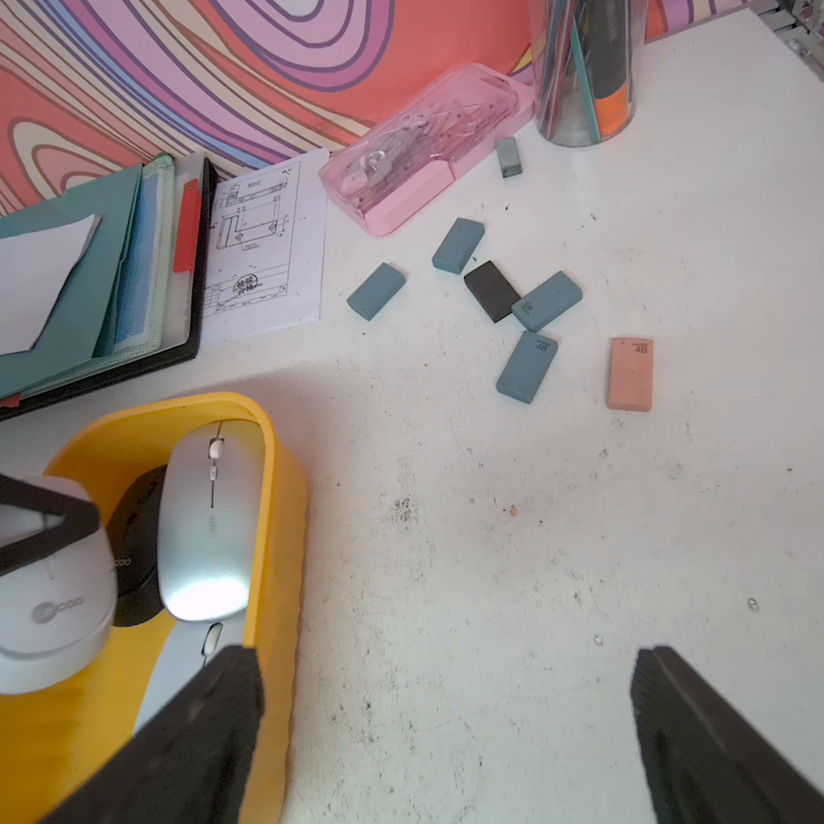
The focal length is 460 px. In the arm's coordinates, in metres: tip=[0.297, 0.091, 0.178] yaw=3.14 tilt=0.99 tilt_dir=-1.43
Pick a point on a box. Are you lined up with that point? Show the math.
Box: at (282, 543)
Spot straight below the gripper: (527, 681)
Offset right in the image ≈ -0.129 m
Offset up in the image ≈ 0.063 m
Image right, in the arm's axes = (cos(yaw), sin(yaw)) = (cos(3.14), sin(3.14)) = (-1.000, 0.002)
Image up, in the arm's axes = (-sin(yaw), cos(yaw)) = (-0.002, -1.000)
Move = offset right · image right + offset up · image up = -0.129 · (-1.000, 0.002) + 0.063 · (-0.002, -1.000) = (0.129, -0.063) m
New position = tip + move = (0.297, 0.091) + (0.129, -0.063) = (0.426, 0.028) m
Length of the move = √(0.129² + (-0.063)²) = 0.144 m
Lined up (within 0.02 m)? 0.144 ≥ 0.02, so no
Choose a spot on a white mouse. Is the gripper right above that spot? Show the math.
White mouse: at (31, 599)
Spot straight below the gripper: (527, 681)
Offset right in the image ≈ -0.240 m
Offset up in the image ≈ 0.031 m
Image right, in the arm's axes = (cos(yaw), sin(yaw)) = (cos(3.14), sin(3.14)) = (-1.000, 0.002)
Image up, in the arm's axes = (-sin(yaw), cos(yaw)) = (-0.002, -1.000)
Move = offset right · image right + offset up · image up = -0.240 · (-1.000, 0.002) + 0.031 · (-0.002, -1.000) = (0.240, -0.031) m
New position = tip + move = (0.297, 0.091) + (0.240, -0.031) = (0.537, 0.060) m
Length of the move = √(0.240² + (-0.031)²) = 0.242 m
Lined up (within 0.02 m)? 0.242 ≥ 0.02, so no
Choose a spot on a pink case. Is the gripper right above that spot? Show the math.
Pink case: at (417, 170)
Spot straight below the gripper: (527, 681)
Offset right in the image ≈ -0.072 m
Offset up in the image ≈ 0.378 m
Image right, in the arm's axes = (cos(yaw), sin(yaw)) = (cos(3.14), sin(3.14)) = (-1.000, 0.002)
Image up, in the arm's axes = (-sin(yaw), cos(yaw)) = (-0.002, -1.000)
Move = offset right · image right + offset up · image up = -0.072 · (-1.000, 0.002) + 0.378 · (-0.002, -1.000) = (0.071, -0.378) m
New position = tip + move = (0.297, 0.091) + (0.071, -0.378) = (0.368, -0.287) m
Length of the move = √(0.071² + (-0.378)²) = 0.385 m
Lined up (within 0.02 m)? 0.385 ≥ 0.02, so no
